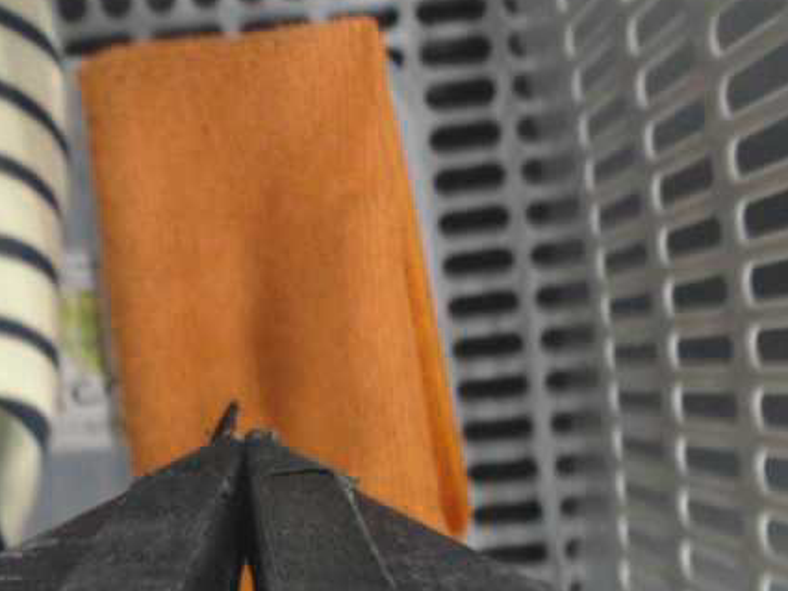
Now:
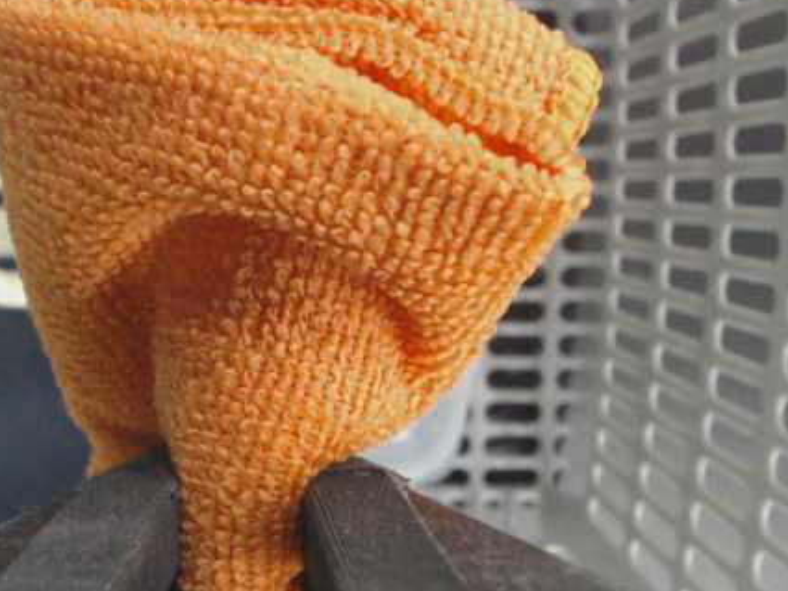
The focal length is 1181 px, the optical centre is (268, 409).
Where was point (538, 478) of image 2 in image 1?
[553, 555]
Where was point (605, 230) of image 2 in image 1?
[585, 225]
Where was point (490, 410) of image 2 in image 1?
[480, 475]
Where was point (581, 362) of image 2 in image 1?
[583, 396]
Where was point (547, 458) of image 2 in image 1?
[561, 525]
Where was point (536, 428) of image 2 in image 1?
[541, 488]
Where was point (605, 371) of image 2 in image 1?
[614, 396]
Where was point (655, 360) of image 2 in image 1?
[675, 353]
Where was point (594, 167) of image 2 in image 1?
[560, 159]
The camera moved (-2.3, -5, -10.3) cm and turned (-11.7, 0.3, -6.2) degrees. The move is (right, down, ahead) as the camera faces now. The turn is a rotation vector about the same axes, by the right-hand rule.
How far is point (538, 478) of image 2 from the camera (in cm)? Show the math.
In image 1: (553, 555)
Lens distortion: small
Without the rotation = (553, 555) rotated by (11.7, -0.3, 6.2) degrees = (540, 343)
Disparity in y = 343 - 478 = -135 px
Pixels from centre = 343 - 409 = -66 px
Depth = (focal length · move down - pixels from centre · move ahead) / disparity = (1181 · (-5) - (-66) · (-10.3)) / (-135) = (-5905 - 679.8) / (-135) = -6584.8 / (-135) = 48.8 cm
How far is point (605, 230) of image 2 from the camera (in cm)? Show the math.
In image 1: (585, 225)
Lens distortion: small
Without the rotation = (585, 225) rotated by (11.7, -0.3, 6.2) degrees = (627, 5)
Disparity in y = 5 - 230 = -225 px
Pixels from centre = 5 - 409 = -404 px
Depth = (focal length · move down - pixels from centre · move ahead) / disparity = (1181 · (-5) - (-404) · (-10.3)) / (-225) = (-5905 - 4161.2) / (-225) = -10066.2 / (-225) = 44.7 cm
